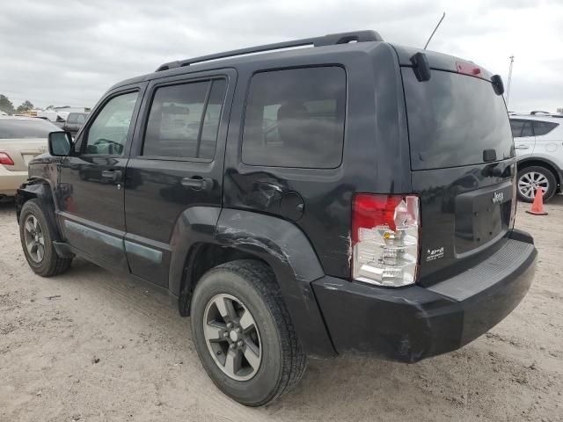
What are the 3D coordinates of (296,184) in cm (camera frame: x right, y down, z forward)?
(7, -13, 206)

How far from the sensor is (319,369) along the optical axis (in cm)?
281

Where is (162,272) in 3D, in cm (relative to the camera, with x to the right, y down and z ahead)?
(-78, 40, 283)

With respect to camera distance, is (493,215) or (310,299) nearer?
(310,299)

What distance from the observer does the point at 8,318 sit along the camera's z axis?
3441 millimetres

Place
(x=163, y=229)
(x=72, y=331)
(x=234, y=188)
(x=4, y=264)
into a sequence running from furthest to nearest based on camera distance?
(x=4, y=264)
(x=72, y=331)
(x=163, y=229)
(x=234, y=188)

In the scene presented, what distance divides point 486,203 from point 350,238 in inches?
35.9

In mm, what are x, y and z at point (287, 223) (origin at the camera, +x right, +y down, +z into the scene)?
(28, 62, 2092)

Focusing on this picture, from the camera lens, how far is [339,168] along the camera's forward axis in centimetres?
194

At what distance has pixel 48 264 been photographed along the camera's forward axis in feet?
13.7

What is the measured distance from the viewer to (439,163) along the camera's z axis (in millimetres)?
2018

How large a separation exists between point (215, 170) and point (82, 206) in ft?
5.52

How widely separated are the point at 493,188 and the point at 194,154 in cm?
174

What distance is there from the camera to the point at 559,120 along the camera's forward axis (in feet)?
27.9

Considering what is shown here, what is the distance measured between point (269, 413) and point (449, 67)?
211cm

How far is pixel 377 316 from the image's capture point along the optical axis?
186 cm

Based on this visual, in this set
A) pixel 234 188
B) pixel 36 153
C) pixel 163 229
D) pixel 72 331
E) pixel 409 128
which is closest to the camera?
pixel 409 128

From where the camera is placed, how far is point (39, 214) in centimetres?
409

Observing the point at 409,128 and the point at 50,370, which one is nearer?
the point at 409,128

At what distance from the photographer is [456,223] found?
2.10 meters

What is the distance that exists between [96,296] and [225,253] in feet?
6.38

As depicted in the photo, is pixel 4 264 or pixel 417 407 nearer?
pixel 417 407

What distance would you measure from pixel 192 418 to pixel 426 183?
1.73 meters
